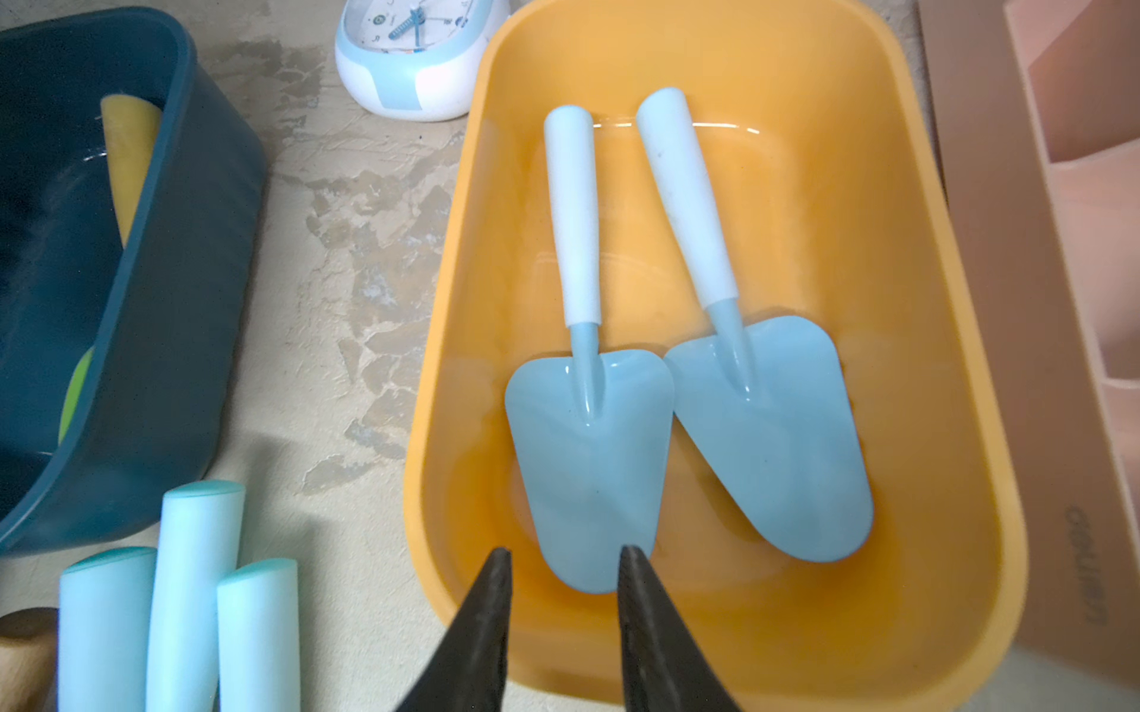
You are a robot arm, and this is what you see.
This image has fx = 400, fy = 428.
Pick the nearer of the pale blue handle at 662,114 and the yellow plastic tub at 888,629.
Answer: yellow plastic tub
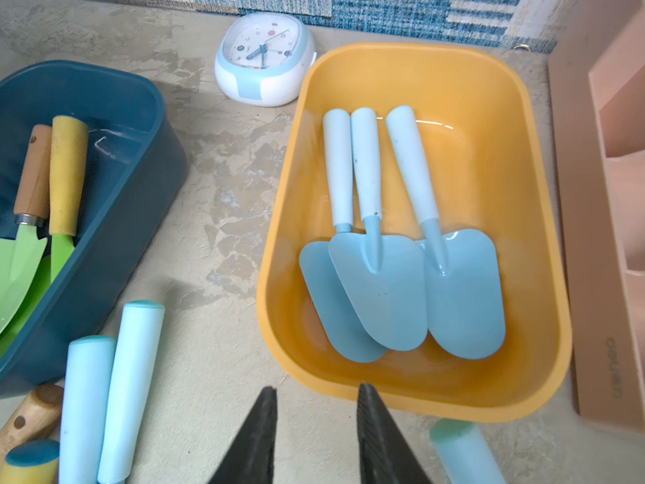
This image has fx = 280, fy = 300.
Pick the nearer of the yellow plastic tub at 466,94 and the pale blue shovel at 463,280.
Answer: pale blue shovel
